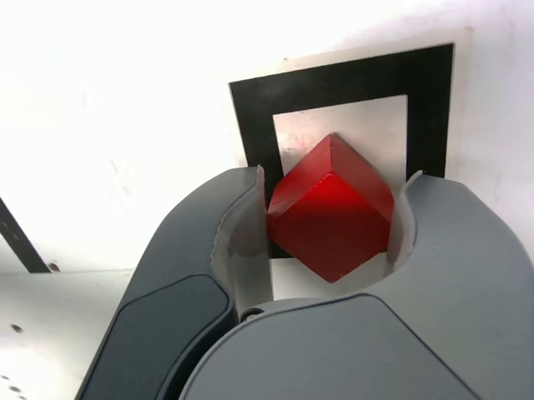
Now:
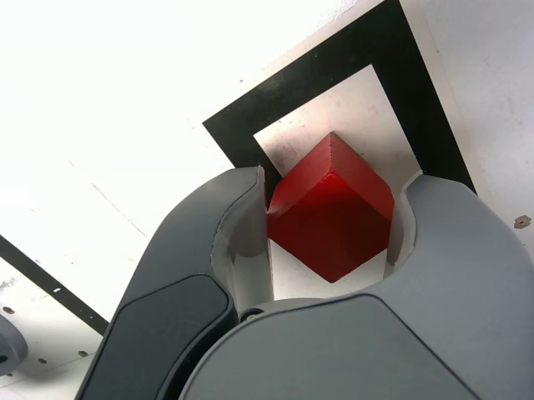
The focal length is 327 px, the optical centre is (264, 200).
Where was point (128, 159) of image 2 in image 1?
[135, 88]
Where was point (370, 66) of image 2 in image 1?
[405, 96]
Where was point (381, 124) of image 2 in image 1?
[390, 152]
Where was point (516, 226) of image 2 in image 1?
hidden
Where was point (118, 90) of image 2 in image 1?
[157, 13]
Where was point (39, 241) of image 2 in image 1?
out of view
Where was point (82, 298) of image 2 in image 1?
[13, 213]
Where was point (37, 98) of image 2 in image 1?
out of view
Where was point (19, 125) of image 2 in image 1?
out of view
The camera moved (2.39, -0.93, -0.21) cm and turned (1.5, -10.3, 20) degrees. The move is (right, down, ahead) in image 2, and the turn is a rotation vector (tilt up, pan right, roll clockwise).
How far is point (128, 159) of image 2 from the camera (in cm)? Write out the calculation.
Same point in image 1: (135, 88)
Lens distortion: small
Without the rotation = (135, 88) rotated by (-1.5, 10.3, -20) degrees = (172, 141)
Disparity in x = 172 − 128 = 44 px
Pixels from centre = 172 − 264 = -92 px
Depth = (focal length × move right − pixels from centre × move ahead) / disparity = (327 × 2.39 − (-92) × (-0.21)) / 44 = (781.53 − 19.32) / 44 = 762.21 / 44 = 17.3 cm
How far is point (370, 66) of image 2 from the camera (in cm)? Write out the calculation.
Same point in image 1: (405, 96)
Lens distortion: small
Without the rotation = (405, 96) rotated by (-1.5, 10.3, -20) degrees = (430, 41)
Disparity in x = 430 − 370 = 60 px
Pixels from centre = 430 − 264 = 166 px
Depth = (focal length × move right − pixels from centre × move ahead) / disparity = (327 × 2.39 − 166 × (-0.21)) / 60 = (781.53 − (-34.86)) / 60 = 816.39 / 60 = 13.6 cm
